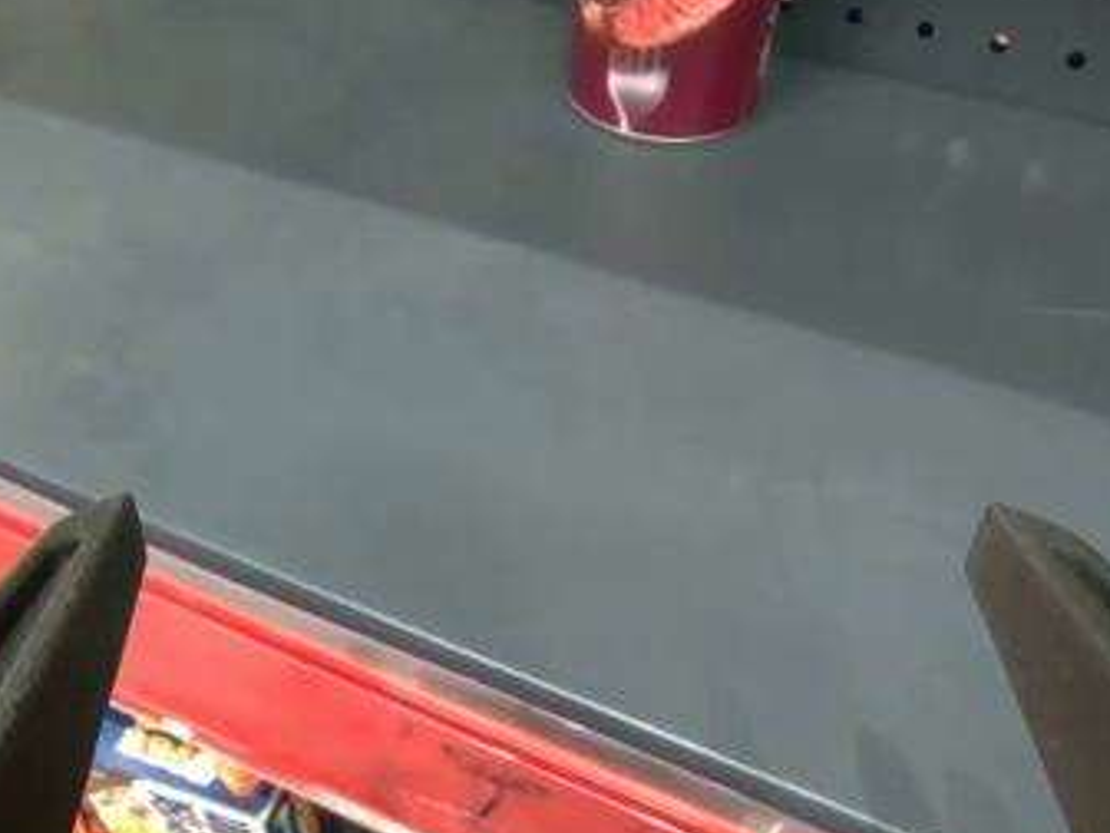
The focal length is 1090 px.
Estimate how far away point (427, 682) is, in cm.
22.9
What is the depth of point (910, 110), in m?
0.37
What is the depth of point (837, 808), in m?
0.22
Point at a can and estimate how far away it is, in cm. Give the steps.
Location: (675, 51)
Endpoints: (569, 57), (768, 57)
Size in pixels = 768 - 569 = 199 px
Actual size ≈ 6.6 cm
Distance from the camera = focal length · actual size / size in pixels = 1090 · 6.6 / 199 = 36.2 cm
